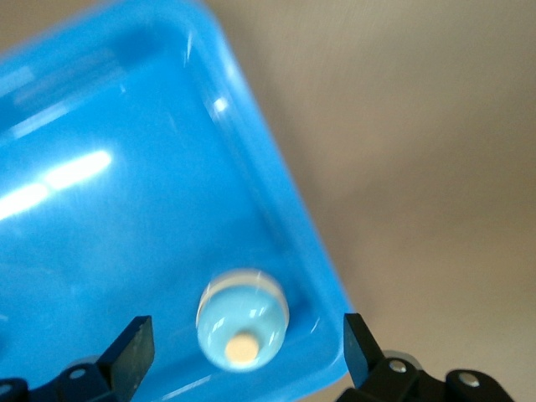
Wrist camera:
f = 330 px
The estimated width of the light-blue bell is 0.06 m.
The range from the camera to the light-blue bell is 0.20 m.
